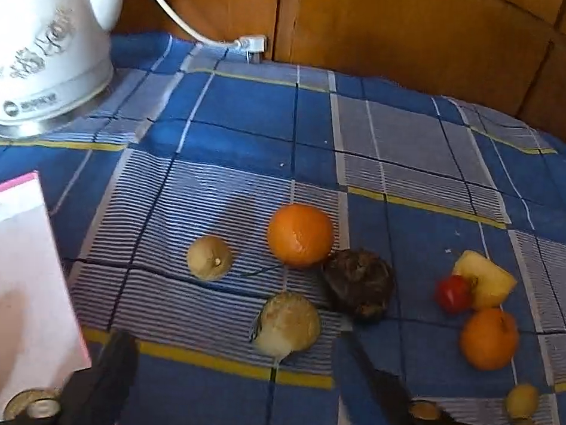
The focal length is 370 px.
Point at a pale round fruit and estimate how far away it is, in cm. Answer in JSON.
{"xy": [287, 324], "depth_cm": 18.0}
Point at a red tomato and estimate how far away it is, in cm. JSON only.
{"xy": [452, 294], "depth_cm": 20.6}
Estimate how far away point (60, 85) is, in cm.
29.0
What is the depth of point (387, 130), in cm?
34.0
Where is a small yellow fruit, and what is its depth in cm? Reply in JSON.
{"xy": [523, 400], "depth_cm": 15.8}
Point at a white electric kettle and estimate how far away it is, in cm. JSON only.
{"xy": [34, 38], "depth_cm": 24.5}
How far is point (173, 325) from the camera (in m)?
0.199
